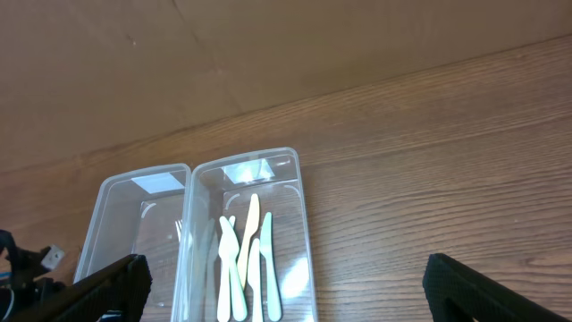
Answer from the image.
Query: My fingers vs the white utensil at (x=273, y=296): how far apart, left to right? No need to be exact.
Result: left by 2cm
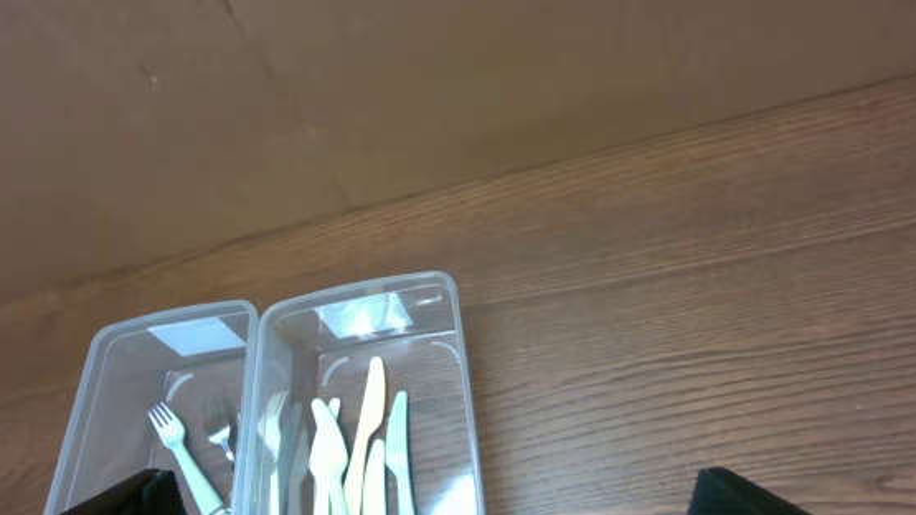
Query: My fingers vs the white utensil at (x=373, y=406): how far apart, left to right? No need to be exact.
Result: left by 6cm
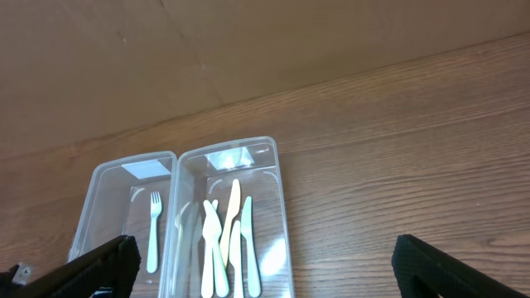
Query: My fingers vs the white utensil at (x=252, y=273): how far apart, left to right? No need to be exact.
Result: left by 2cm
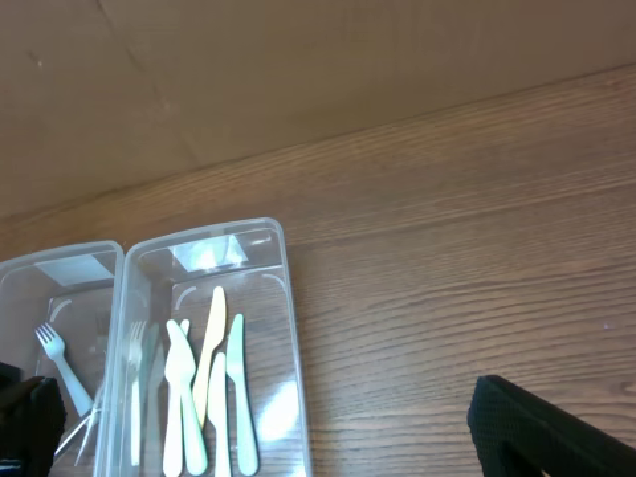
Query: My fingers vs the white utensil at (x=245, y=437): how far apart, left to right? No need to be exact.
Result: left by 2cm
